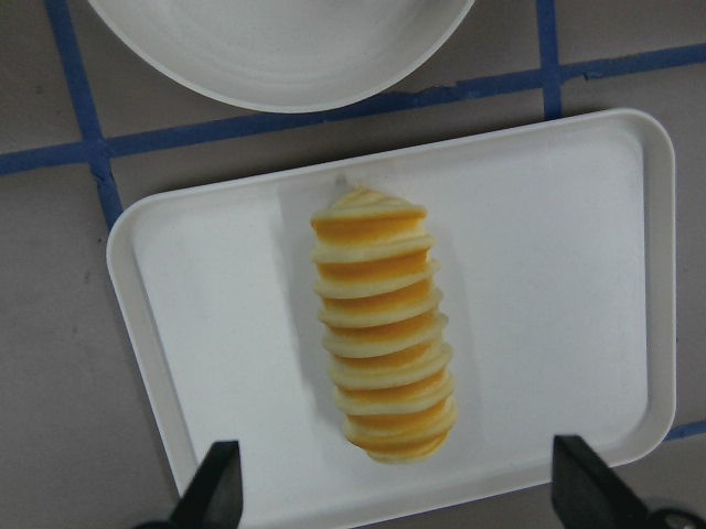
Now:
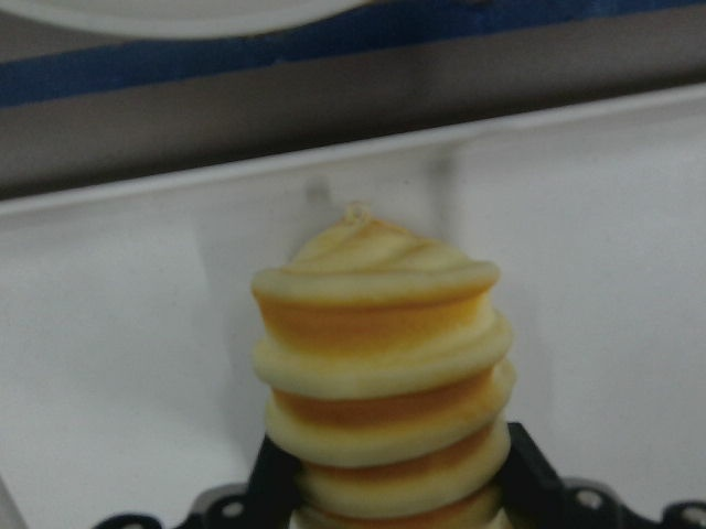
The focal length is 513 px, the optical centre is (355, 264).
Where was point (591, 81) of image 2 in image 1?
[470, 127]
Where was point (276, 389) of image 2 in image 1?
[324, 265]
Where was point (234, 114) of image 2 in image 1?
[303, 145]
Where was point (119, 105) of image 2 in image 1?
[250, 142]
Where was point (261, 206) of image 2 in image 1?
[315, 189]
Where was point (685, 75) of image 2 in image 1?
[515, 123]
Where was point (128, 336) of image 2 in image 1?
[245, 260]
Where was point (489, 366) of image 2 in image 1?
[423, 249]
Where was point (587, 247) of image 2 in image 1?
[478, 208]
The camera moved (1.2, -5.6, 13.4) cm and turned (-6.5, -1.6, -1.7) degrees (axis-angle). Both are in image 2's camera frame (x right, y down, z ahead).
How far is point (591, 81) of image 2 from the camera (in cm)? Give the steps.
Same point in image 1: (470, 127)
Lens distortion: small
Corrected for the turn = (470, 127) rotated by (6.5, 1.6, 1.7) degrees = (495, 65)
Shift in x = 495 - 591 = -96 px
Pixels from centre = 495 - 355 = 140 px
Depth = (focal length * move right - pixels from centre * move ahead) / shift = (513 * 1.2 - 140 * 13.4) / (-96) = (615.6 - 1876) / (-96) = -1260.4 / (-96) = 13.1 cm
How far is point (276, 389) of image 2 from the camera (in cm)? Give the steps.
Same point in image 1: (324, 265)
Lens distortion: small
Corrected for the turn = (324, 265) rotated by (6.5, 1.6, 1.7) degrees = (339, 206)
Shift in y = 206 - 389 = -183 px
Pixels from centre = 206 - 264 = -58 px
Depth = (focal length * move down - pixels from centre * move ahead) / shift = (513 * (-5.6) - (-58) * 13.4) / (-183) = (-2872.8 - (-777.2)) / (-183) = -2095.6 / (-183) = 11.5 cm
